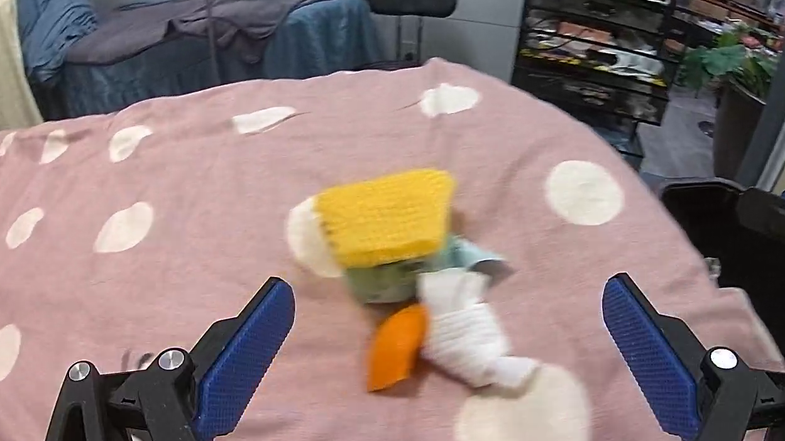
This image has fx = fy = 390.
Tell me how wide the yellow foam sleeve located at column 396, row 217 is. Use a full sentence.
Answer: For the yellow foam sleeve located at column 396, row 217, the width is 3.1 in.
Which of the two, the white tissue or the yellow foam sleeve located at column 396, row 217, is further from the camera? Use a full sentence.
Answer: Between the white tissue and the yellow foam sleeve located at column 396, row 217, the greater distance from the camera belongs to the yellow foam sleeve.
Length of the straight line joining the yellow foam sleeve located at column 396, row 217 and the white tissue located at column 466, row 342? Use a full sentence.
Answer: A string stretched from the yellow foam sleeve located at column 396, row 217 to the white tissue located at column 466, row 342 would measure 3.3 in.
